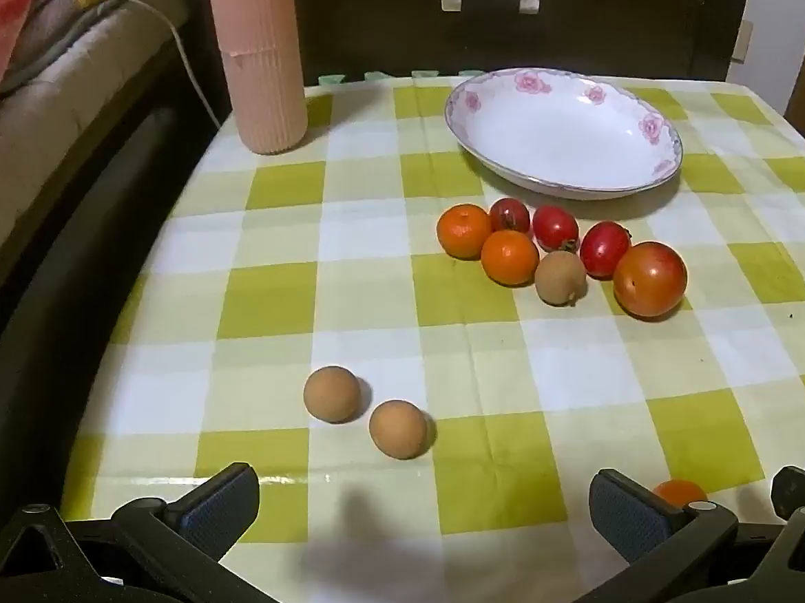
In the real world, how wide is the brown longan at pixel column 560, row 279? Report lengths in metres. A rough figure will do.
I'd put it at 0.03 metres.
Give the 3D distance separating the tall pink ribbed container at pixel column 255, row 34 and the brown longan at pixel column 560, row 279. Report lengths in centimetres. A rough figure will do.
approx 26 centimetres
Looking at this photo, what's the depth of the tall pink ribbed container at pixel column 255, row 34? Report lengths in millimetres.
That's 285 millimetres.
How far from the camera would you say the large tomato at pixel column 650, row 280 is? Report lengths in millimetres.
The camera is 255 millimetres from the large tomato at pixel column 650, row 280.
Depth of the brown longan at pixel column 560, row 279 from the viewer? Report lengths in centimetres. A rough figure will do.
27 centimetres.
